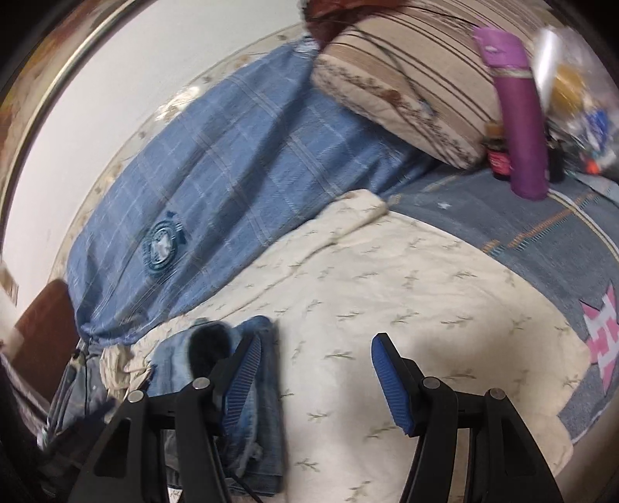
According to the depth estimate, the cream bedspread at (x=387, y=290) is 23.6 centimetres from the camera.
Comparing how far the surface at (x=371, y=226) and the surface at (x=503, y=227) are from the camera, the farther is the surface at (x=371, y=226).
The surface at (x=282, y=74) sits 39.8 centimetres from the camera.
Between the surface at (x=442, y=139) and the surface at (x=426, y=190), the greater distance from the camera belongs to the surface at (x=426, y=190).
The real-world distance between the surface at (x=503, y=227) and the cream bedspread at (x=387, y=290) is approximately 15.8 centimetres.
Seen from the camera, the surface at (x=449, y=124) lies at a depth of 25.3 centimetres.
